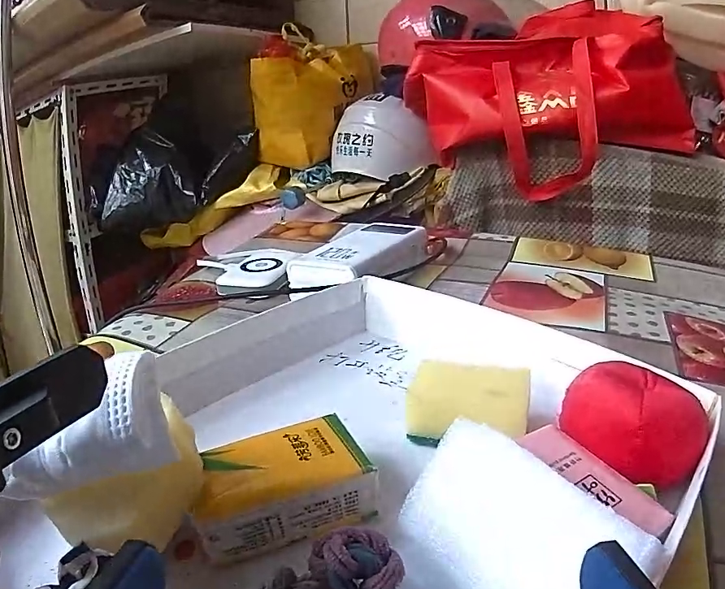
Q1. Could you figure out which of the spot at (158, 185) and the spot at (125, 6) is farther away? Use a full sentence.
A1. Between the spot at (125, 6) and the spot at (158, 185), the one that lies farther from the camera is the spot at (158, 185).

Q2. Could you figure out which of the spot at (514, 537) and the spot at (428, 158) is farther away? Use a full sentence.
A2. Between the spot at (428, 158) and the spot at (514, 537), the one that lies farther from the camera is the spot at (428, 158).

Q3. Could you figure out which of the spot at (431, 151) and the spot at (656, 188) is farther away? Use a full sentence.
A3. Between the spot at (656, 188) and the spot at (431, 151), the one that lies farther from the camera is the spot at (431, 151).

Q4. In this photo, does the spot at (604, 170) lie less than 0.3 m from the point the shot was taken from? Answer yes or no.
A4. No

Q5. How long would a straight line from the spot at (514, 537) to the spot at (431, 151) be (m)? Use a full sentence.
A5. The straight-line distance between the spot at (514, 537) and the spot at (431, 151) is 0.784 m.

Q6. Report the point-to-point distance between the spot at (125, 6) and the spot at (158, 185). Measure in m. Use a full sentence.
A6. The segment joining the spot at (125, 6) and the spot at (158, 185) has a length of 0.374 m.

